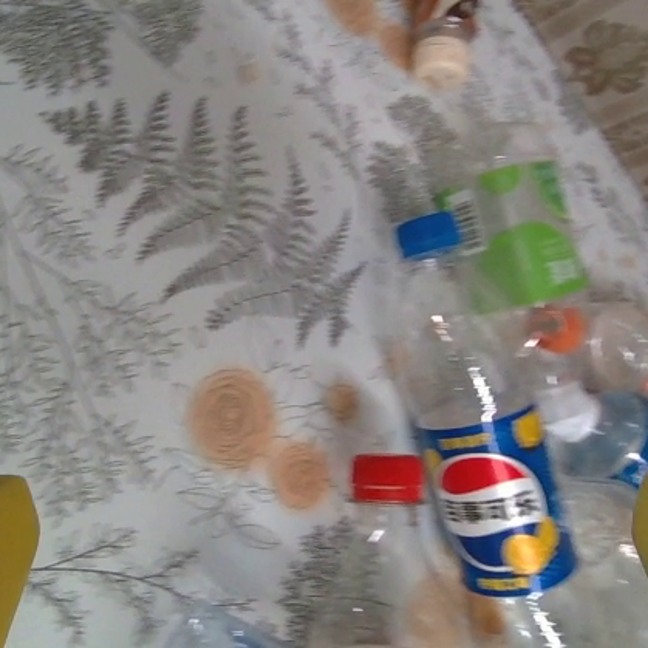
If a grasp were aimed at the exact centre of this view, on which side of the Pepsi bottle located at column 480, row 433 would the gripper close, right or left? Left.
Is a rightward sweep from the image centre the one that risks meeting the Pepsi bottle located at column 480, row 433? Yes.
